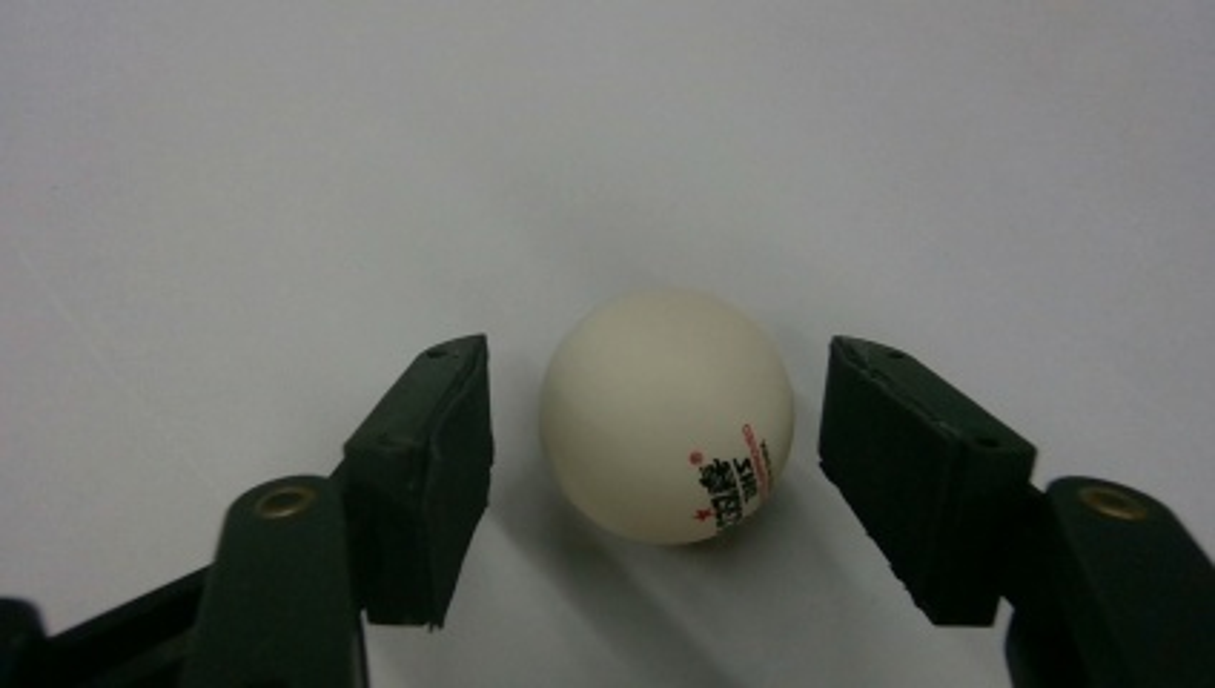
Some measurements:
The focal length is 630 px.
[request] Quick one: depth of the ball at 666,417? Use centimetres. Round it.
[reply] 8
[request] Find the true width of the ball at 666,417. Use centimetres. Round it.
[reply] 4
